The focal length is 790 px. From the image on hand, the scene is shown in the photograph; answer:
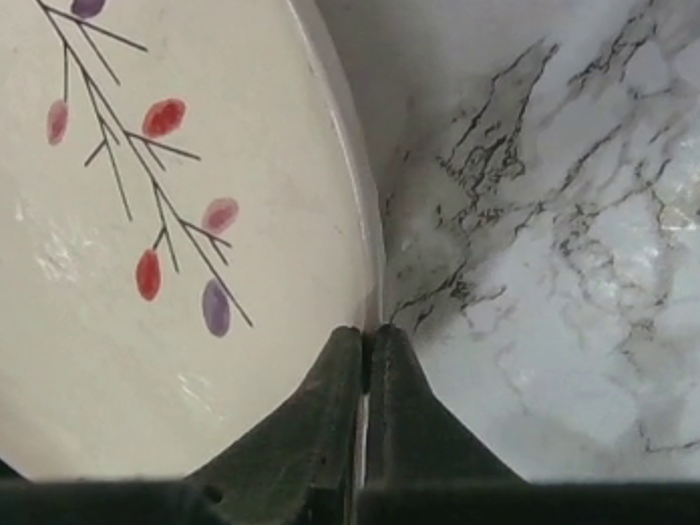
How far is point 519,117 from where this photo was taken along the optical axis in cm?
17.5

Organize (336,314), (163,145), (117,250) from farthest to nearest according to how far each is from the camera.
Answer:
(117,250)
(163,145)
(336,314)

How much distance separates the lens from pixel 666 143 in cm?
16.6

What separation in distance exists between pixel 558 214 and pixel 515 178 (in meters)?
0.013

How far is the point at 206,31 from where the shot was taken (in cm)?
17.0

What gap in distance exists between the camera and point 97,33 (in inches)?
7.38

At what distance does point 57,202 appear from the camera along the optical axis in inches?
8.50

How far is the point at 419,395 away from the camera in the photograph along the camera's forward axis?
0.108 m

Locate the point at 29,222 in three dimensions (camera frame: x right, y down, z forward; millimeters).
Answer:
(-88, -11, 223)

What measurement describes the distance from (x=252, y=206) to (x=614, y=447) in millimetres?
115

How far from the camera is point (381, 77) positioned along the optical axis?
18.2 centimetres

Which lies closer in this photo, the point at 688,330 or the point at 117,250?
the point at 688,330

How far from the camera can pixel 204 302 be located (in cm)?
20.0

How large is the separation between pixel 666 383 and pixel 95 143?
0.510ft

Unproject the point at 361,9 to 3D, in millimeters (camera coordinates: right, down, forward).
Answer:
(3, -57, 176)

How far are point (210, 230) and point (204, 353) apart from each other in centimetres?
3.4

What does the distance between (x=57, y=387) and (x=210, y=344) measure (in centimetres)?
6.6

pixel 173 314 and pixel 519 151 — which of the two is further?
pixel 173 314

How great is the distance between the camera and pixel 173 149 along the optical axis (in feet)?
0.617

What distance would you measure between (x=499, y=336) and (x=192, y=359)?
0.080 meters

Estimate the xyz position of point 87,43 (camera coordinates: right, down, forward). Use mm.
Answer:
(-62, -52, 191)

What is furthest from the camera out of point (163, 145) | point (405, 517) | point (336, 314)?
point (163, 145)
